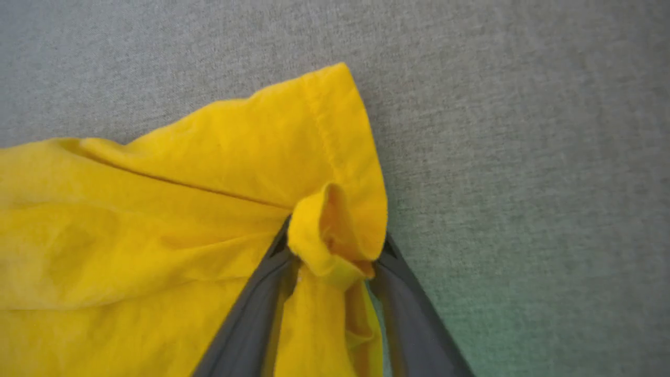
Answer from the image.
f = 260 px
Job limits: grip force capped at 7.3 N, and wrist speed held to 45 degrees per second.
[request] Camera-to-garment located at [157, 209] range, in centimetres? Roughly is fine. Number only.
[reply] 11
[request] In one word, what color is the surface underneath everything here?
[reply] Gray
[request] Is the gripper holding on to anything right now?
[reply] Yes, it is pinching a fold of yellow cloth between its fingers.
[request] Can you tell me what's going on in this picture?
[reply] A dark two-fingered gripper is pinching a piece of yellow fabric that lies on a plain gray surface.
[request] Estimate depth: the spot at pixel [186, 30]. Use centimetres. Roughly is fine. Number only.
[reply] 13
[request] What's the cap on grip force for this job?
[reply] The grip force is capped at 7.3 N.
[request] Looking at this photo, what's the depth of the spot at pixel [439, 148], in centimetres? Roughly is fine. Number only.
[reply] 9
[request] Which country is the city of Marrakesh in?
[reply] Marrakesh is in Morocco.
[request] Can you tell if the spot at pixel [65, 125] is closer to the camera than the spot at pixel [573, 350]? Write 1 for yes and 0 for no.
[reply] 0
